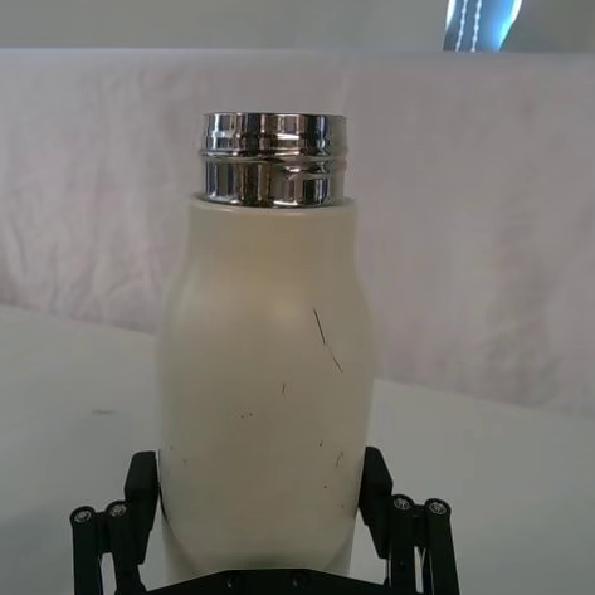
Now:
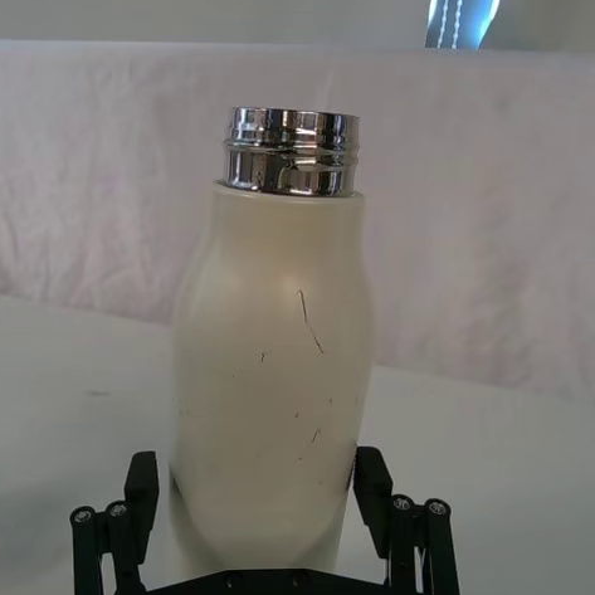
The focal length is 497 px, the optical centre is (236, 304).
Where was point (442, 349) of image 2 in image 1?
[462, 363]
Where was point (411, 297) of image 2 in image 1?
[430, 310]
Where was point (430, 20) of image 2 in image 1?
[448, 23]
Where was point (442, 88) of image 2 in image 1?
[461, 92]
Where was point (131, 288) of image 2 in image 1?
[139, 299]
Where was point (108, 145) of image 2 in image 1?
[116, 153]
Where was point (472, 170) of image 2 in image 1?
[493, 177]
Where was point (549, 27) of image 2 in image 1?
[572, 27]
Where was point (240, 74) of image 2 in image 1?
[251, 80]
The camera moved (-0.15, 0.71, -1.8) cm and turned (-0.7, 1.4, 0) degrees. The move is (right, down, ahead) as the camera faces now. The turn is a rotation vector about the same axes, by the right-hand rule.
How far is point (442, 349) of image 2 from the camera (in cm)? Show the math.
Same point in image 1: (462, 363)
Lens distortion: small
Without the rotation = (462, 363) rotated by (0.7, -1.4, 0) degrees = (447, 356)
Disparity in y = 356 - 349 = 7 px, too small to triangulate
Depth by eye ~ 54.6 cm
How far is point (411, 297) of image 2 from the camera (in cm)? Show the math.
Same point in image 1: (430, 310)
Lens distortion: small
Without the rotation = (430, 310) rotated by (0.7, -1.4, 0) degrees = (416, 304)
Disparity in y = 304 - 297 = 7 px, too small to triangulate
Depth by eye ~ 53.9 cm
